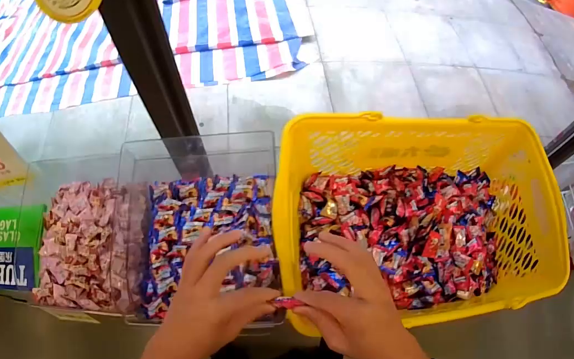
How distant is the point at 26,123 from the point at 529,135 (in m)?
2.58

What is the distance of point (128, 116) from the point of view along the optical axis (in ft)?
6.46

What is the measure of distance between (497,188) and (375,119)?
338 mm

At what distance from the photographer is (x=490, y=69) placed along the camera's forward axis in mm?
2460

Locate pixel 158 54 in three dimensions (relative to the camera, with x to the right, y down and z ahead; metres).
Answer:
(-0.190, -0.189, 0.458)

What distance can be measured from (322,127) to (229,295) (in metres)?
0.28

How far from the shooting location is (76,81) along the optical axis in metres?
2.06

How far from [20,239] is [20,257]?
0.05 meters

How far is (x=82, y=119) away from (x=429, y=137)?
2071mm

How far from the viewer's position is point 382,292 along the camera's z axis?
305 mm

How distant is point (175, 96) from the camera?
0.56 meters

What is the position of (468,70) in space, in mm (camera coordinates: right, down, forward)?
(1484, -857, 2351)

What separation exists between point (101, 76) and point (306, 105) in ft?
4.77

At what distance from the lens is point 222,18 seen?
7.801 feet

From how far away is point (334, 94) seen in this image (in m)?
2.05

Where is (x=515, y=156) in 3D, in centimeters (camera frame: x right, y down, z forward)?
(43.9, -4.0, 54.0)

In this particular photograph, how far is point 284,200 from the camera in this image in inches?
17.47

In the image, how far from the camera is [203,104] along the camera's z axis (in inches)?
78.90
